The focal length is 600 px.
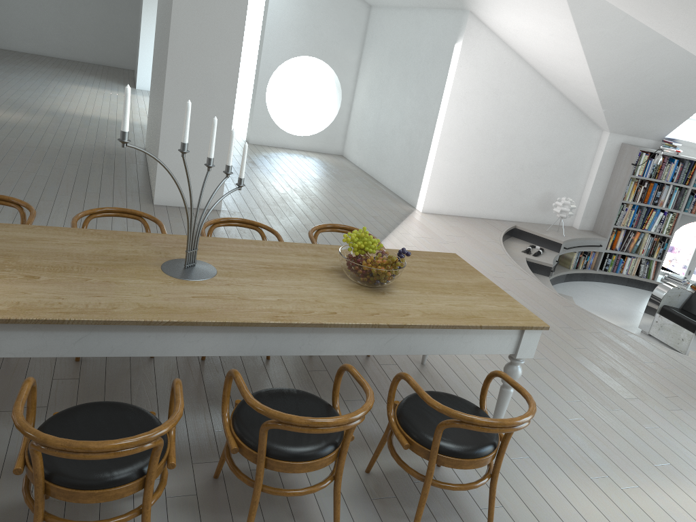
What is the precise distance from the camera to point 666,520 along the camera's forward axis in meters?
3.08

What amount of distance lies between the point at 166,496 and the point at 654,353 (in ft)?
13.8

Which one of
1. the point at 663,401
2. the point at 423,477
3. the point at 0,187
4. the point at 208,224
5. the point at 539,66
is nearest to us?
the point at 423,477

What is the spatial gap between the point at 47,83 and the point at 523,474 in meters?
12.4

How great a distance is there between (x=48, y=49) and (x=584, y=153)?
14848 millimetres

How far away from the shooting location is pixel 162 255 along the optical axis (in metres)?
3.02

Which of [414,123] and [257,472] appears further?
[414,123]

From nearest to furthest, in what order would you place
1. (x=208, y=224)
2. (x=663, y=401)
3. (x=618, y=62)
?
(x=208, y=224)
(x=663, y=401)
(x=618, y=62)

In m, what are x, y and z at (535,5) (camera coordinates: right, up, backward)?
(1.88, 2.37, -6.01)

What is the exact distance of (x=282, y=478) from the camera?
284cm

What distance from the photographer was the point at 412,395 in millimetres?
2823

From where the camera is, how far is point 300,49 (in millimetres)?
10177

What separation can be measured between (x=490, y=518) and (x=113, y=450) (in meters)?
1.71

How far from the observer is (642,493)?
3261 millimetres

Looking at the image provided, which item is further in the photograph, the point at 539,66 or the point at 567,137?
the point at 567,137

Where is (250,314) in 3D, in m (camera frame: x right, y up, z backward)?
(-0.42, -0.31, -2.60)

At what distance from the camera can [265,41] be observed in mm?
9939

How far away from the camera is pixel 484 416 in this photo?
2.76 metres

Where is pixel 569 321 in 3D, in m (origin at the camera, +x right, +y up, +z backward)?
(2.00, -0.71, -5.45)

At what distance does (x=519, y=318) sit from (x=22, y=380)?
262cm

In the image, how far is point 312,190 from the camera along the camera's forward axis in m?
8.17

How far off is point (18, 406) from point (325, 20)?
9.30 meters

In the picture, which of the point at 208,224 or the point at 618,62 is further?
the point at 618,62
